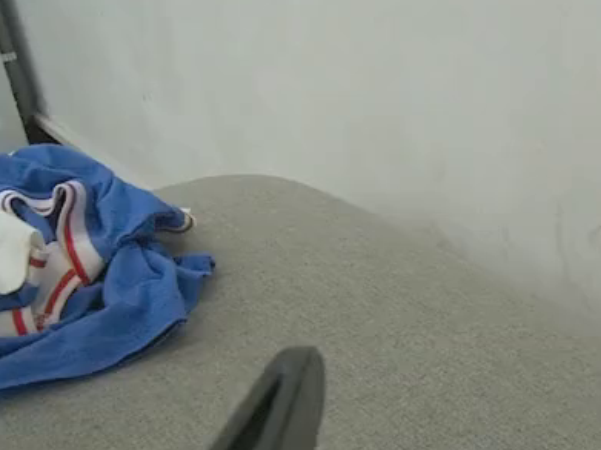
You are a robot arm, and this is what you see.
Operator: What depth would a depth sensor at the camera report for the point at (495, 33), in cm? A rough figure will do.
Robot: 54 cm
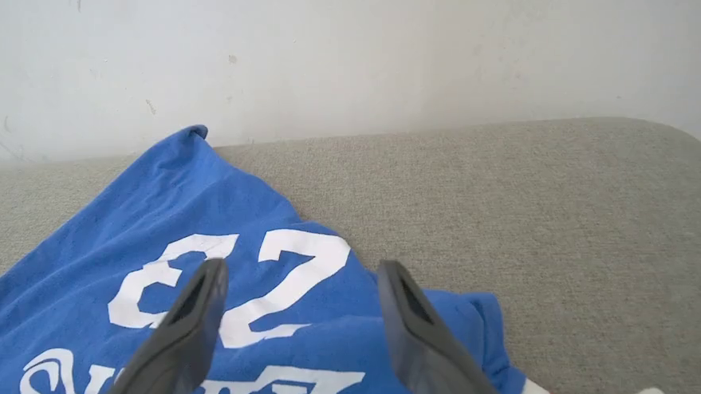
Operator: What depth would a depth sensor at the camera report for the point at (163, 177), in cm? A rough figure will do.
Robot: 32 cm
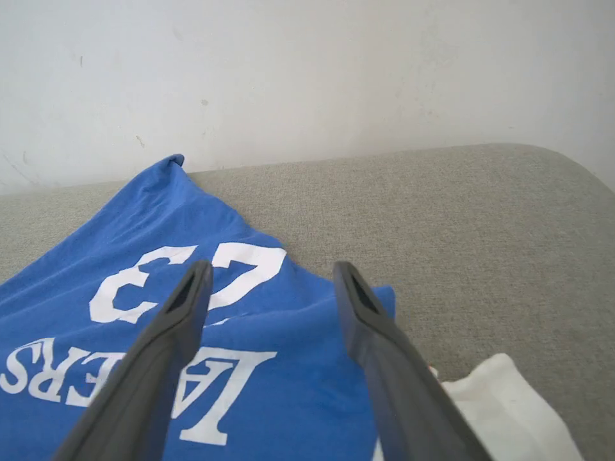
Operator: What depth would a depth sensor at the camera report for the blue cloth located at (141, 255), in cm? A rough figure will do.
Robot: 25 cm
